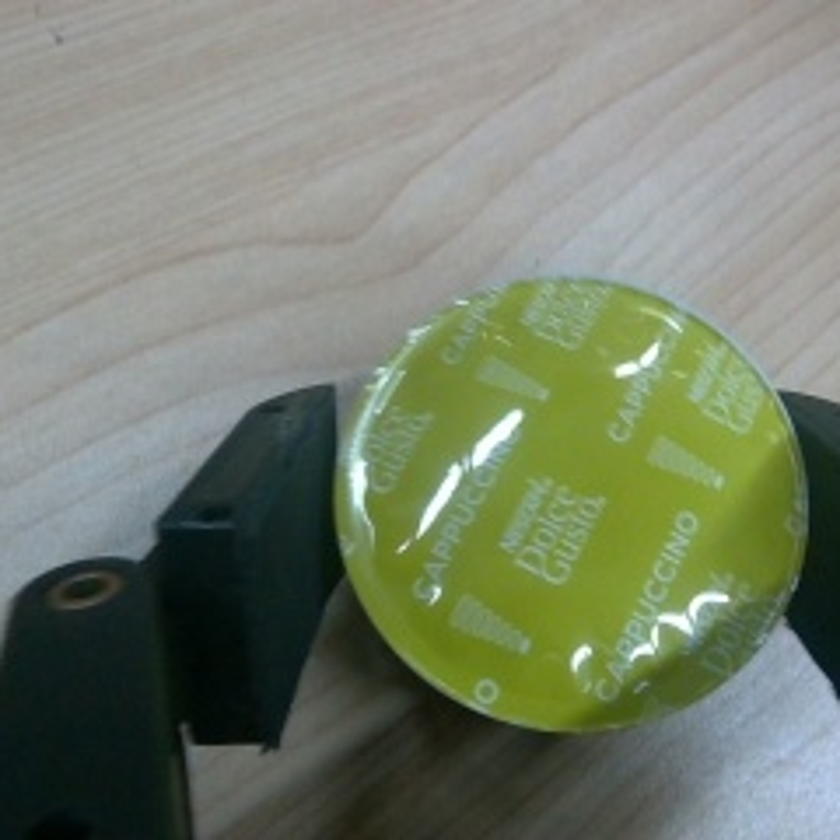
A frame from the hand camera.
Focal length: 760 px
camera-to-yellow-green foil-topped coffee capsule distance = 2.9 inches
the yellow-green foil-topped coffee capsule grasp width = 1.8 inches
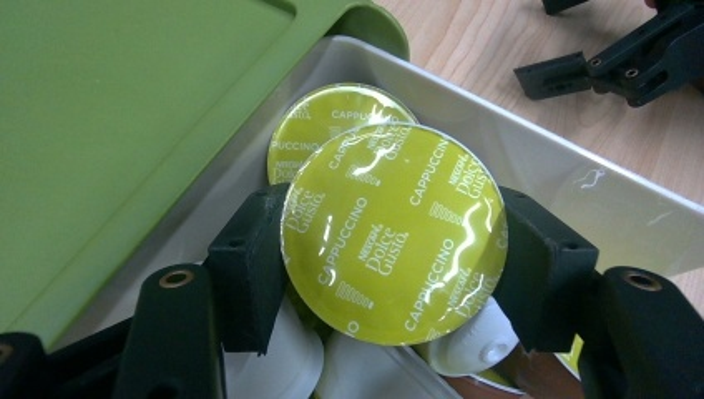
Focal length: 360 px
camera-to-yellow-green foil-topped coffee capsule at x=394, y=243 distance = 2.8 inches
